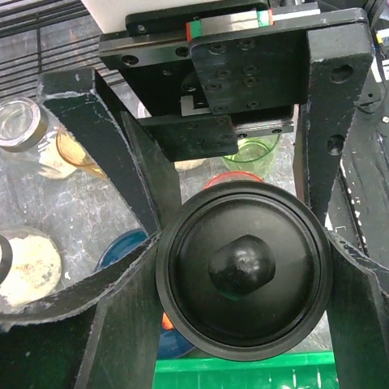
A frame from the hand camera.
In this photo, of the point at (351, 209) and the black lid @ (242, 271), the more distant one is the point at (351, 209).
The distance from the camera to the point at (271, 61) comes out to 12.2 centimeters.
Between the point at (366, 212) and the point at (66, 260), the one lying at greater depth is the point at (66, 260).
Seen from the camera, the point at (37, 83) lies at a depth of 59.8 centimeters.
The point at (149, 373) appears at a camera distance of 11.3 centimeters.
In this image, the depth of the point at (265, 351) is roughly 11.0 centimeters.
